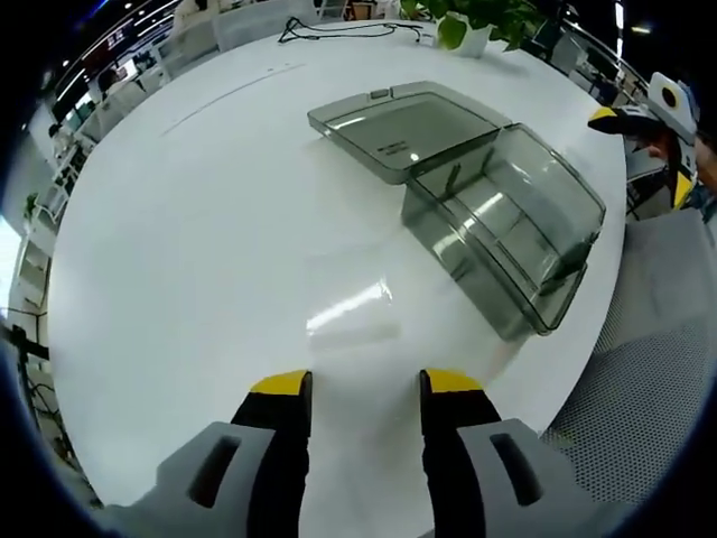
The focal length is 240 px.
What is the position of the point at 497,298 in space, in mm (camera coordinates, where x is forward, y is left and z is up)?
(110, -71, -16)

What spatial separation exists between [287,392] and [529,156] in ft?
0.847

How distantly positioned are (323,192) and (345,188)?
17 mm

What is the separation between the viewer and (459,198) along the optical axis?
0.549 ft

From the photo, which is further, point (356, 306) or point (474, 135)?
point (474, 135)

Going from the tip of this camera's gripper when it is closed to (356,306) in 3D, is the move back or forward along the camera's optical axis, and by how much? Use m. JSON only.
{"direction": "forward", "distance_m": 0.021}

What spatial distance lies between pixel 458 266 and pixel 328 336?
85 mm

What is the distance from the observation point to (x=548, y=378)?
0.114 meters

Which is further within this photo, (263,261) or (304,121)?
(304,121)

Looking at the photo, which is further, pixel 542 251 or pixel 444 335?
pixel 542 251

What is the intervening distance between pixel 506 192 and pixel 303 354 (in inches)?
8.09

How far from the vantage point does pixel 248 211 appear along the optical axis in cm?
16.4

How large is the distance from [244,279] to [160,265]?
0.095 metres

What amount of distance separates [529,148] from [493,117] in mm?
49

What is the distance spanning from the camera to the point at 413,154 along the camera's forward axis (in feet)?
0.489

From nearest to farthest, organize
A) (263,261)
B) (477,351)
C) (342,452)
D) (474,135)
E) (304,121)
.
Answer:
(342,452), (477,351), (263,261), (474,135), (304,121)

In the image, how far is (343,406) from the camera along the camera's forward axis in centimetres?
11.4

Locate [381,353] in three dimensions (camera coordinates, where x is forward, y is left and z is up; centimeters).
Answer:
(12.6, -1.0, -4.8)

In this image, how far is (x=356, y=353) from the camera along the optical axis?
4.96 inches

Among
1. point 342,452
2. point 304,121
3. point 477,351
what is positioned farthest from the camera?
point 304,121

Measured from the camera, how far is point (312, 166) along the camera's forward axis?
0.181 m

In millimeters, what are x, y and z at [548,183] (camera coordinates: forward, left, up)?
(165, -178, 81)

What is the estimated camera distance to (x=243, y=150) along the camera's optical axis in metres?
0.194

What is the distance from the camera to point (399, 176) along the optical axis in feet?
0.426

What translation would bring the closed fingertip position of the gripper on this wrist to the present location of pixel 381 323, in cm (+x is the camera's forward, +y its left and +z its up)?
(1.7, -0.7, 2.7)

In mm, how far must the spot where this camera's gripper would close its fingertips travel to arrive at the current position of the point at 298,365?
41

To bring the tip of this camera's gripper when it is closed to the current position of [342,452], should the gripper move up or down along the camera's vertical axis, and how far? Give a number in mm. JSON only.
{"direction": "down", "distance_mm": 45}
